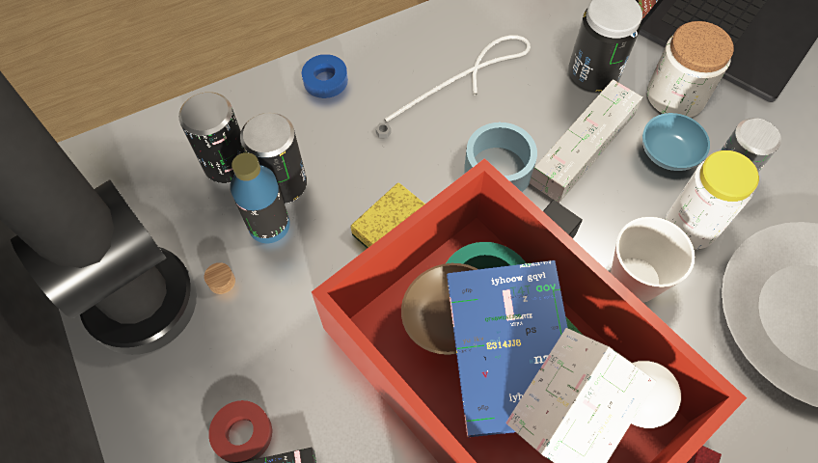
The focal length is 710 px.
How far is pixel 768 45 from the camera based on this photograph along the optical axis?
3.475 feet

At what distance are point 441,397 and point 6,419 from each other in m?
0.45

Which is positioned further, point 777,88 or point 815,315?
point 777,88

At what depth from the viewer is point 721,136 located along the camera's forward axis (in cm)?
100.0

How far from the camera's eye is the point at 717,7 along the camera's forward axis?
1.09 meters

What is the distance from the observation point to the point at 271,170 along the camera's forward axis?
875mm

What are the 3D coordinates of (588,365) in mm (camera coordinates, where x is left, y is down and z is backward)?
(-166, 123, -654)

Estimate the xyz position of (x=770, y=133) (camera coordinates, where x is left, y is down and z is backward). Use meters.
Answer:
(-0.429, -0.116, -0.840)

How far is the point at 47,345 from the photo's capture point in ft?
2.59

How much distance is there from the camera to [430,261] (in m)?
0.91

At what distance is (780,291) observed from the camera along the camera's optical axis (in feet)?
2.91

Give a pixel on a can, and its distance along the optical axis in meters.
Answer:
(276, 151), 0.849 meters

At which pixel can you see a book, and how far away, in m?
[503,337], 0.756 m

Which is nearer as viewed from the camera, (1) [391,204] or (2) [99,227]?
(2) [99,227]

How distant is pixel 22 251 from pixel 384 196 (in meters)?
0.42

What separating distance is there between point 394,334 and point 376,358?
13.5cm

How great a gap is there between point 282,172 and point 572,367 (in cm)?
43.0

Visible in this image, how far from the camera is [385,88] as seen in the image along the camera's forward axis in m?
1.04

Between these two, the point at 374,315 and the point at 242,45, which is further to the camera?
the point at 242,45
